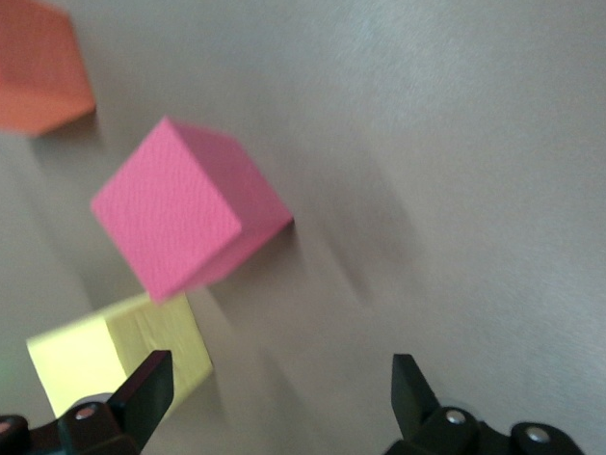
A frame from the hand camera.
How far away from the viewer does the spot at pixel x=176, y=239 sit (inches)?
Approximately 6.5 inches.
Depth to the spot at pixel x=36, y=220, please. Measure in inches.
Approximately 10.7 inches.
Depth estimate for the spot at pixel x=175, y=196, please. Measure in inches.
Approximately 6.4 inches.
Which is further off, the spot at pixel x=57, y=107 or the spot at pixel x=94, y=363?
The spot at pixel x=57, y=107.
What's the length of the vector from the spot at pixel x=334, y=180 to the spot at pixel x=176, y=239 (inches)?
Approximately 3.4 inches.
